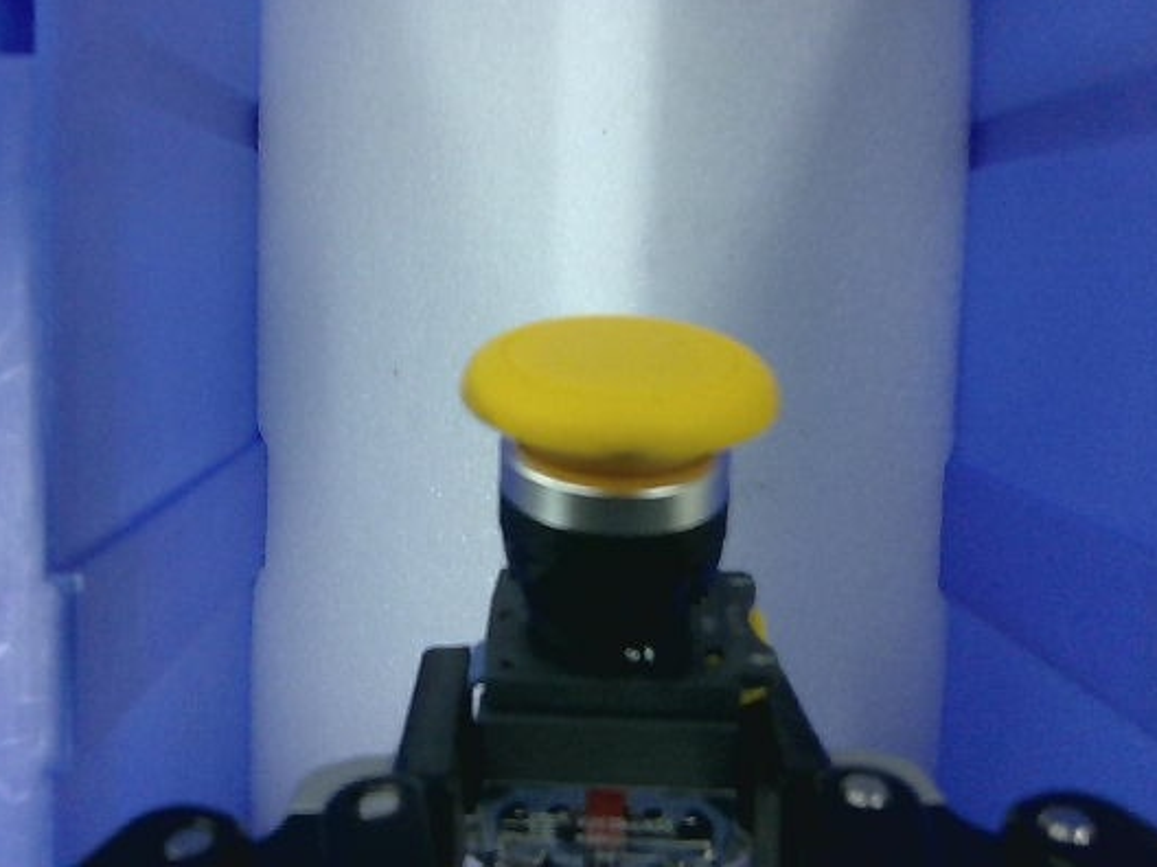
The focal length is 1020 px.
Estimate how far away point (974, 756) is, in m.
0.243
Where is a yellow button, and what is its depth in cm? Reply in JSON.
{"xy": [599, 395], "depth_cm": 12.9}
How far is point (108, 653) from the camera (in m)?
0.167
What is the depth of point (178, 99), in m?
0.196
